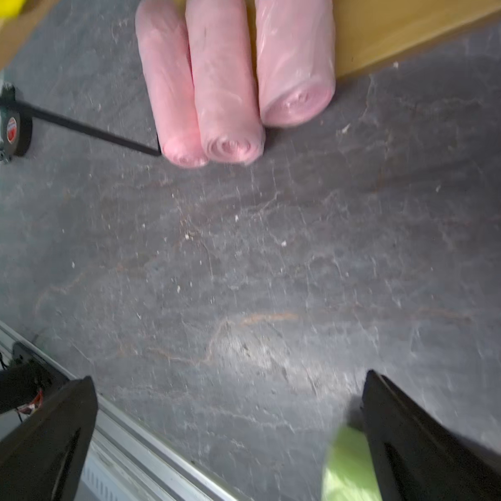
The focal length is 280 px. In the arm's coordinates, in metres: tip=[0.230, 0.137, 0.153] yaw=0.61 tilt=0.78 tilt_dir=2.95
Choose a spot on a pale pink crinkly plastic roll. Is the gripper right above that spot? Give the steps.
Pale pink crinkly plastic roll: pixel (160, 19)
Going straight down, the gripper lands at: (334, 325)
Gap right in the picture ~ -0.126 m
Gap up in the picture ~ 0.243 m
Picture right, in the arm's axes = (cos(yaw), sin(yaw)) = (cos(0.61), sin(0.61)) = (0.820, 0.573)
Picture up, in the arm's axes = (-sin(yaw), cos(yaw)) = (-0.573, 0.820)
Move = gap right * picture right + gap up * picture up = -0.126 * (0.820, 0.573) + 0.243 * (-0.573, 0.820) = (-0.243, 0.127) m
Target = tip + move = (0.230, 0.137) + (-0.243, 0.127) = (-0.013, 0.264) m
Distance to move = sqrt((-0.243)**2 + 0.127**2) = 0.274 m
Lined up (within 0.02 m)? 0.274 >= 0.02, so no
